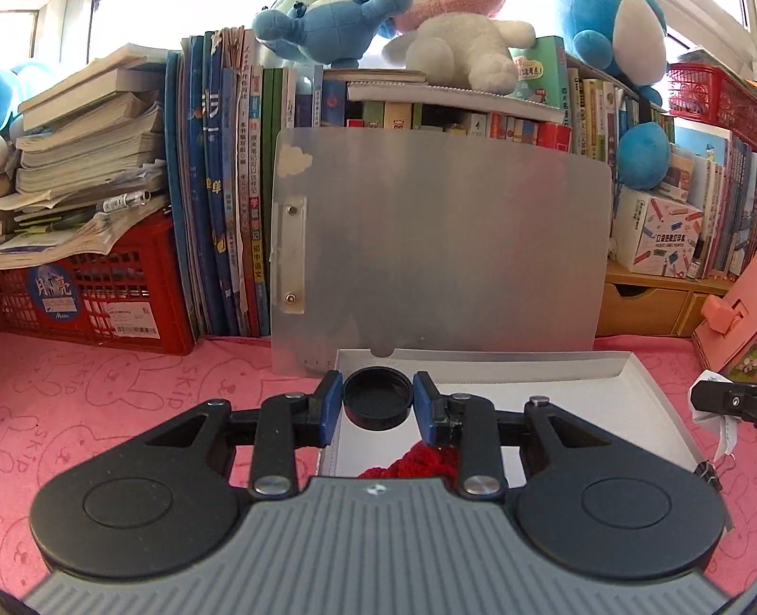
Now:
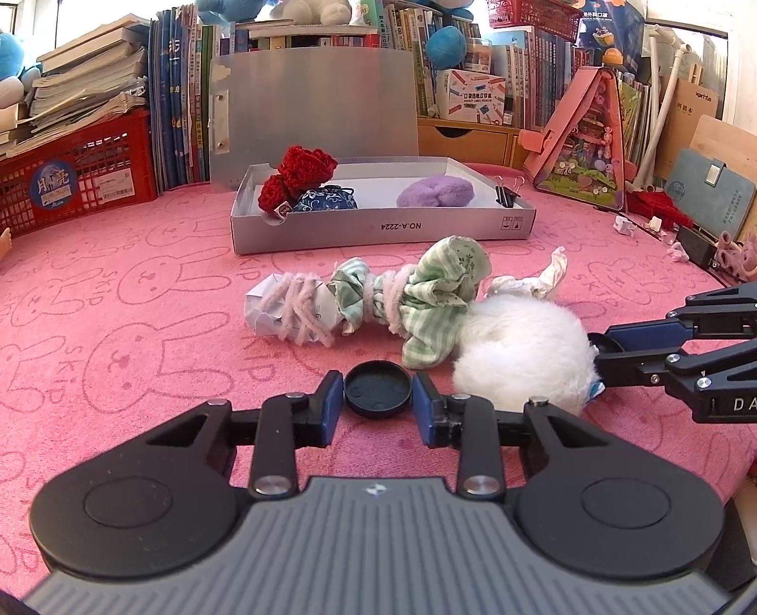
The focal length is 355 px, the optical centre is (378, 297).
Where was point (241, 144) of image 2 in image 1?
[325, 302]
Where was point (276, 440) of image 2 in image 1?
on the gripper
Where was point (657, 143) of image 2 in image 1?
out of view
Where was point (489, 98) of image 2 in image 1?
[682, 242]
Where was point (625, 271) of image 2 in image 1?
out of view
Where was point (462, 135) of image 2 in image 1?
[640, 294]
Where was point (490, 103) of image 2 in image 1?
[681, 248]
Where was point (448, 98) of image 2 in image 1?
[638, 240]
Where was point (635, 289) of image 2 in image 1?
out of view
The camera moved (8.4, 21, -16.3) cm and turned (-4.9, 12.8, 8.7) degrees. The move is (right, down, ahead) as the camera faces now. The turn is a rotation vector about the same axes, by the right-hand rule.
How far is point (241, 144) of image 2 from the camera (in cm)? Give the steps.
In image 1: (325, 302)
Lens distortion: too large to triangulate
Estimated depth ≈ 44.6 cm
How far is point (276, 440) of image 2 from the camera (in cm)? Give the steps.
In image 1: it moves with the camera, so can't triangulate
Estimated depth ≈ 7.7 cm
